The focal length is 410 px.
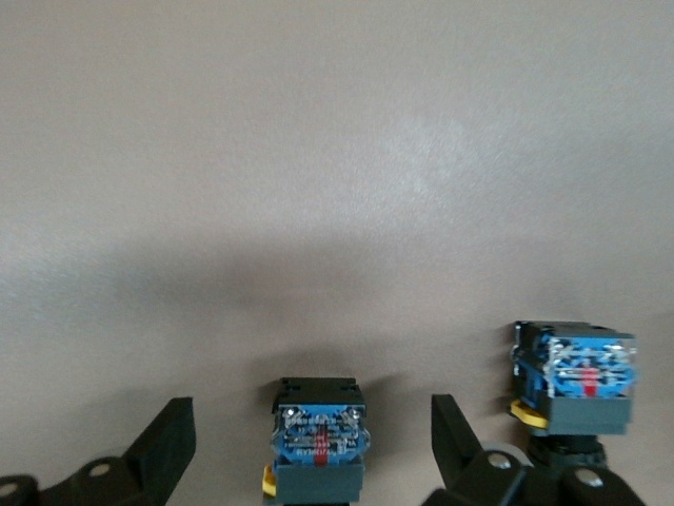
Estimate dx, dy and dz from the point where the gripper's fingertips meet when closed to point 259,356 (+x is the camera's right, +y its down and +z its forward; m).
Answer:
(-0.023, -0.016, 0.009)

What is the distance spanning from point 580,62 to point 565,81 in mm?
10

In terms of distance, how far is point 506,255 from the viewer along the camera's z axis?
0.176 metres

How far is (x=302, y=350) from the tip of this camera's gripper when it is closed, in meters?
0.022

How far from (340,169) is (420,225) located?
0.041 meters

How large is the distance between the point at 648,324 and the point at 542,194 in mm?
77

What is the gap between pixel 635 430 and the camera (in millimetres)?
184

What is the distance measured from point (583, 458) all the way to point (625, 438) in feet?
0.155

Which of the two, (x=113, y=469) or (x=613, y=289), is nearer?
(x=113, y=469)

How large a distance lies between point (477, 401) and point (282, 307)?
0.095 metres

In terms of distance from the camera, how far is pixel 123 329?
16.9 cm

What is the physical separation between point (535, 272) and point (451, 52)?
100mm

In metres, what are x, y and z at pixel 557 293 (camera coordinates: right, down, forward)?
(0.096, 0.017, 0.178)

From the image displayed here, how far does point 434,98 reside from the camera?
17.0 cm

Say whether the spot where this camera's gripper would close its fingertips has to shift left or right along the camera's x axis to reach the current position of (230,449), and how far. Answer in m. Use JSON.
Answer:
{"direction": "left", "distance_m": 0.036}

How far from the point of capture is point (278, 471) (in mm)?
145

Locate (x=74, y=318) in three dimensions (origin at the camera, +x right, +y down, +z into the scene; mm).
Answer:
(-110, 27, 168)

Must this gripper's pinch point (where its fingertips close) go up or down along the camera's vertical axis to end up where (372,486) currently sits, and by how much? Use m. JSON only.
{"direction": "down", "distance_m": 0.043}

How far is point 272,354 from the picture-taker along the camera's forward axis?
0.173 metres

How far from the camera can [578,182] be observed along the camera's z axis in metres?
0.175

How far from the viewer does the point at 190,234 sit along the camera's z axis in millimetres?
168

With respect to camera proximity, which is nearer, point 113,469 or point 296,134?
point 113,469

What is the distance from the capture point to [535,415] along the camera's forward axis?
0.517 ft

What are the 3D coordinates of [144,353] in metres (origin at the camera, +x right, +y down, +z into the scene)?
(-0.082, 0.042, 0.170)

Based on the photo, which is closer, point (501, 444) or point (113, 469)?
point (113, 469)
